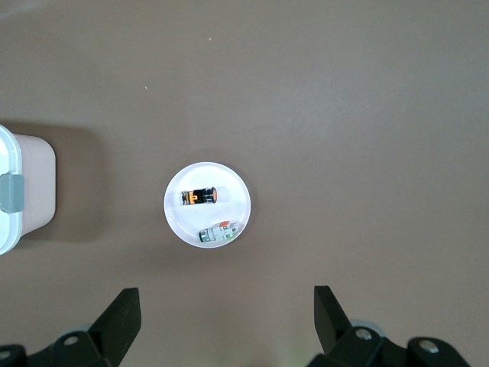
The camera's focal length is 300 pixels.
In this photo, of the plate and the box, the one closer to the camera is the box.
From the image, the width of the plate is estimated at 18.6 cm.
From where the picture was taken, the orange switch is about 60.3 cm away.
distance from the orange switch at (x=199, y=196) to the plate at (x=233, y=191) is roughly 7.4 cm
